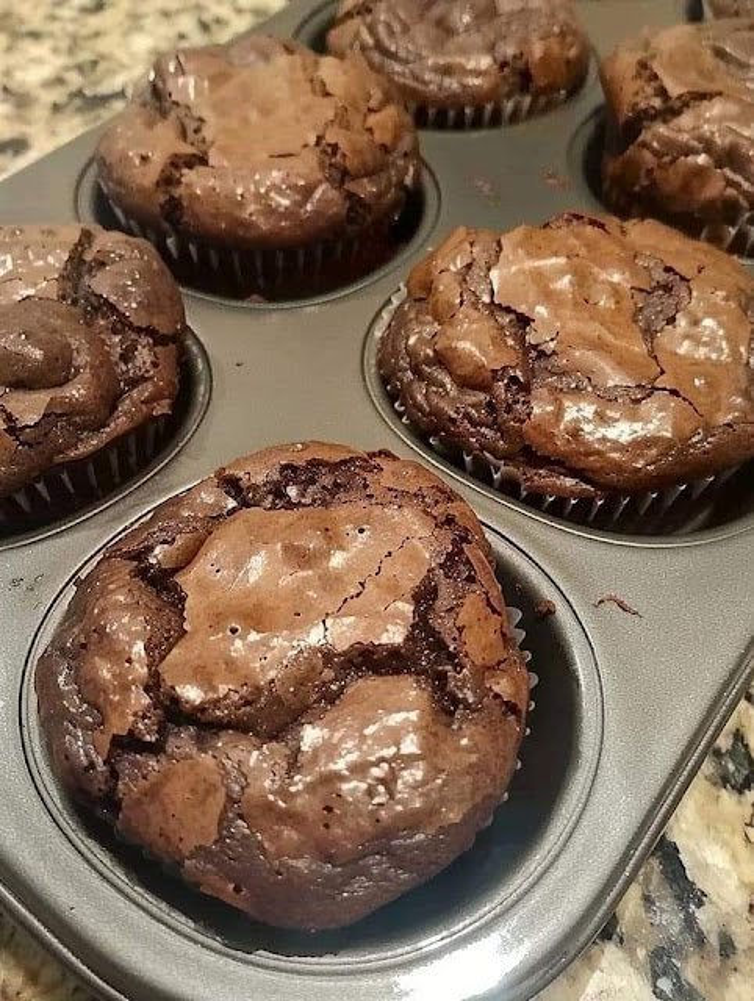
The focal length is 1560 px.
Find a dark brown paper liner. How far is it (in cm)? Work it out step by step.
Pixel: (262, 261)
Edge pixels: (118, 221), (377, 265)
Apparent size = √((377 - 118)² + (265 - 221)²) = 263 px
Actual size ≈ 4.8 cm
Distance from the camera = focal length · actual size / apparent size = 1560 · 4.8 / 263 = 28.5 cm
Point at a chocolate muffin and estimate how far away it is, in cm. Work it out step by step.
Pixel: (294, 682)
Edge pixels: (83, 800), (491, 570)
Apparent size = √((491 - 83)² + (800 - 570)²) = 468 px
Actual size ≈ 6.4 cm
Distance from the camera = focal length · actual size / apparent size = 1560 · 6.4 / 468 = 21.3 cm
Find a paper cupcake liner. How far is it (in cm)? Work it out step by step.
Pixel: (578, 510)
Edge pixels: (393, 404), (693, 529)
Apparent size = √((693 - 393)² + (529 - 404)²) = 325 px
Actual size ≈ 5.4 cm
Distance from the camera = focal length · actual size / apparent size = 1560 · 5.4 / 325 = 25.9 cm
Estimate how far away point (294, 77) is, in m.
0.288
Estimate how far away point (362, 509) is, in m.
0.227
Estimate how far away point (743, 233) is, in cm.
29.1
